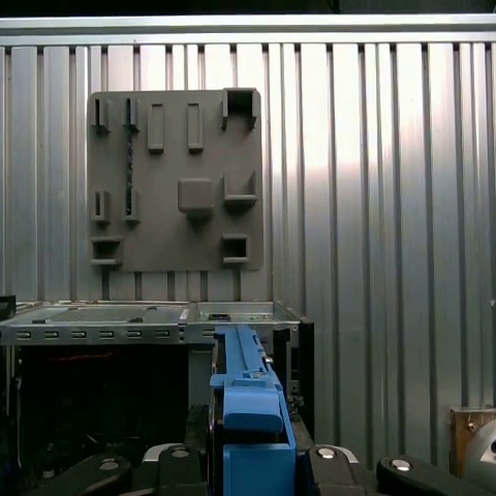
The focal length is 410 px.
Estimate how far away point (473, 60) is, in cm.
50.3
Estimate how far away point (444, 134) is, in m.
0.50
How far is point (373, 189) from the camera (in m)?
0.50
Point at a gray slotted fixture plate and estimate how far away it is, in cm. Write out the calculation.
Pixel: (188, 129)
Endpoints: (173, 91), (176, 270)
Size in the image = √((176 − 173)² + (270 − 91)²) = 179 px
Physical size ≈ 21.3 cm
Distance from the camera = focal length × physical size / size in the image = 410 × 21.3 / 179 = 48.8 cm
